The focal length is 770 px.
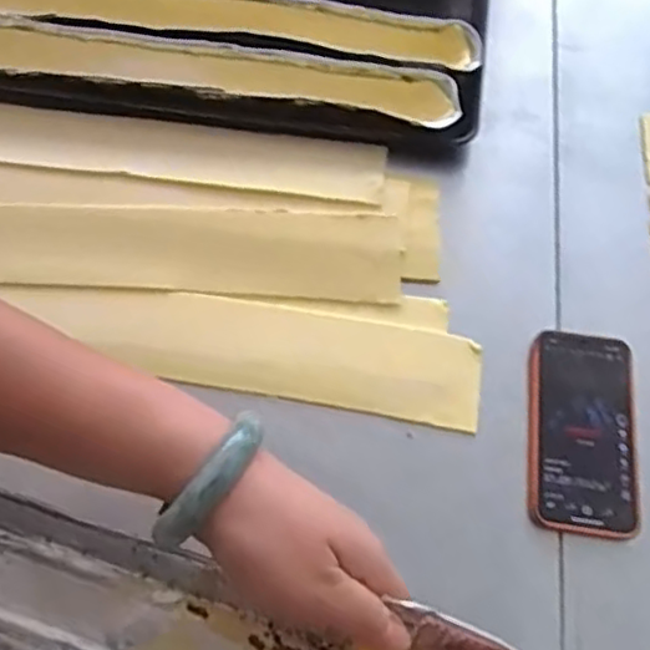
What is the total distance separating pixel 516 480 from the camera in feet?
2.11

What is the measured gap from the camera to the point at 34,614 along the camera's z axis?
1.297 feet

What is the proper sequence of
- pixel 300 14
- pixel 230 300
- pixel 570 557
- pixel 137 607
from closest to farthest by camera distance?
pixel 137 607 → pixel 570 557 → pixel 230 300 → pixel 300 14

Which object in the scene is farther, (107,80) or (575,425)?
(107,80)

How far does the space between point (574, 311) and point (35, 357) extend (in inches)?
19.72

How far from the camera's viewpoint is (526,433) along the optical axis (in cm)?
65.2

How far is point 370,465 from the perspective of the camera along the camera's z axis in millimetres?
651

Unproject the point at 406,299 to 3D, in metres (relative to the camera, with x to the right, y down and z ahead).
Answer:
(0.073, -0.027, 0.698)

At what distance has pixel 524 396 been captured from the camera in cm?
66.5

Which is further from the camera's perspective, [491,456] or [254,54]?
[254,54]

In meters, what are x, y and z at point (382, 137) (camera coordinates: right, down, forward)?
(0.057, -0.189, 0.747)

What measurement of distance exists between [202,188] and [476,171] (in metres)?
0.27

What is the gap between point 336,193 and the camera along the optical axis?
0.72 m

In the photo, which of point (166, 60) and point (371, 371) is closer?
point (371, 371)

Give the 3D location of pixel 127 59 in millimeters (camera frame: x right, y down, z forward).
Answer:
(-204, -275, 752)

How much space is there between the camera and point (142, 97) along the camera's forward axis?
29.42 inches

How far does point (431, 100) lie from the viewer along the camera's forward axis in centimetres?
74.8

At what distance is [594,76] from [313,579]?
66.7 cm

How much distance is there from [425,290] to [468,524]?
0.20 m

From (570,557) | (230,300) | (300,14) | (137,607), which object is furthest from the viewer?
(300,14)

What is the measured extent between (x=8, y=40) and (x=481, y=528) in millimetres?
671

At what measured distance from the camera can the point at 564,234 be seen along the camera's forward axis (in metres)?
0.73

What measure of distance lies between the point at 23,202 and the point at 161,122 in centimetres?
15.8
